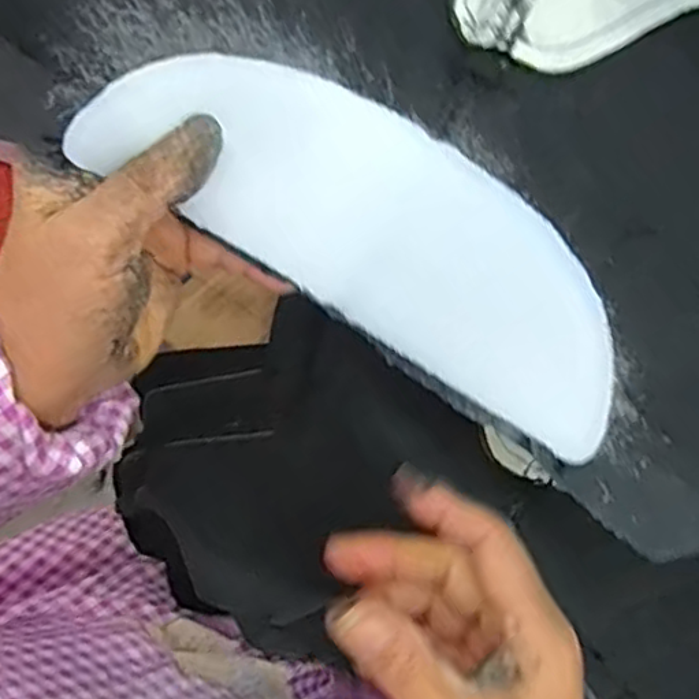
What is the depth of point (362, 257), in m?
0.264
